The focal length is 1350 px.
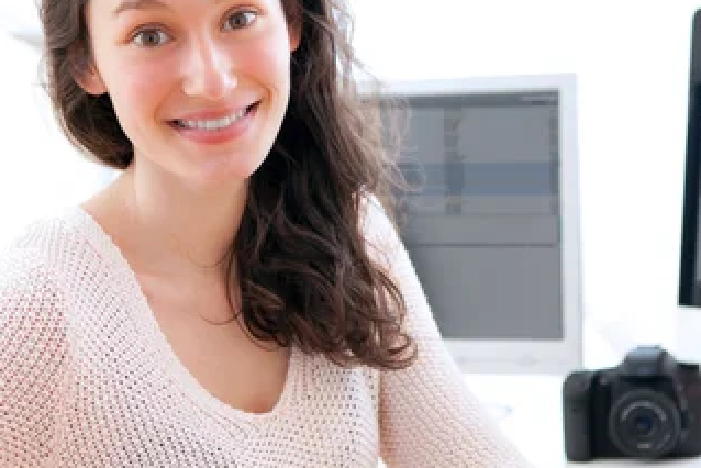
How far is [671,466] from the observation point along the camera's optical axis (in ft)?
4.55

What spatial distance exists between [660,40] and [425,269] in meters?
0.87

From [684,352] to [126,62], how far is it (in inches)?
29.9

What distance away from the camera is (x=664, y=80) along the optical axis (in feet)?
7.51

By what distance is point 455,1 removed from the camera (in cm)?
246

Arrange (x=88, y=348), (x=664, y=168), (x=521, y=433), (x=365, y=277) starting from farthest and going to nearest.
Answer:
(x=664, y=168)
(x=521, y=433)
(x=365, y=277)
(x=88, y=348)

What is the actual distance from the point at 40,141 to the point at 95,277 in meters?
1.39

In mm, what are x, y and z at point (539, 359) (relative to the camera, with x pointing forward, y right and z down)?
(1607, 227, 151)

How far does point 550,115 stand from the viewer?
5.20 feet

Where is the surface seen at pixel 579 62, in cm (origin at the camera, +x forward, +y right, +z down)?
(235, 40, -30)

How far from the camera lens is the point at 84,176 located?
2582 mm

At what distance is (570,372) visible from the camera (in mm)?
1526

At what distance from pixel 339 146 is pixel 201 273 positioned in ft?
0.57

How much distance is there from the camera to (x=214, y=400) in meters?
1.10

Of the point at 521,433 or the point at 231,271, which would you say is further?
the point at 521,433

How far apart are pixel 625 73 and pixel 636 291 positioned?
1.25 ft

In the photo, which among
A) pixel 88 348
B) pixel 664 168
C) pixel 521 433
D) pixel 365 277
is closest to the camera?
pixel 88 348

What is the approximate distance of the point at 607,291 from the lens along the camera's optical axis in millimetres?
2319

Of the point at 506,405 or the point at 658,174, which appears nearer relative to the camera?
the point at 506,405

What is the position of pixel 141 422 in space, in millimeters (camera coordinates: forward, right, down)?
(1060, -160, 146)

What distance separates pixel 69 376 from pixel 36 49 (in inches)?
25.5

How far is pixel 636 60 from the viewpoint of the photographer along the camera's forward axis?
232 cm
